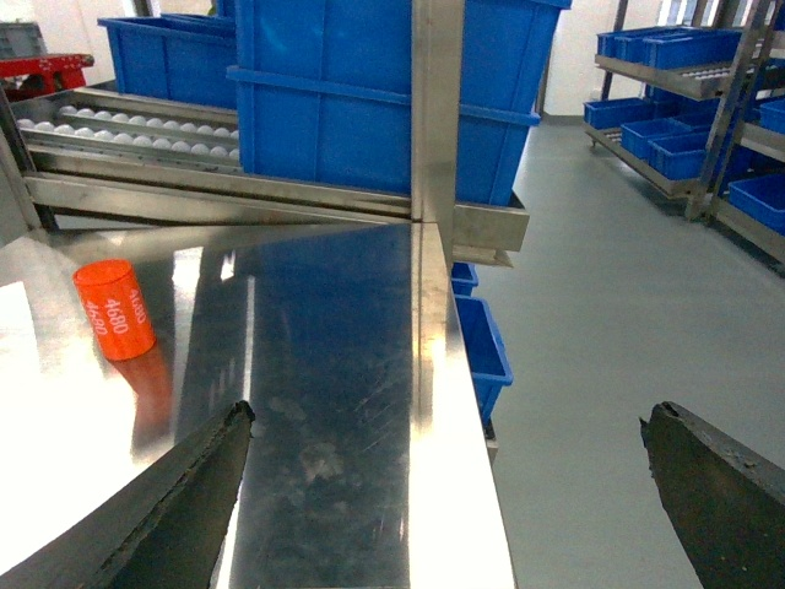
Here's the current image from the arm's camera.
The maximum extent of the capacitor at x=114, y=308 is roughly 9.4 centimetres.
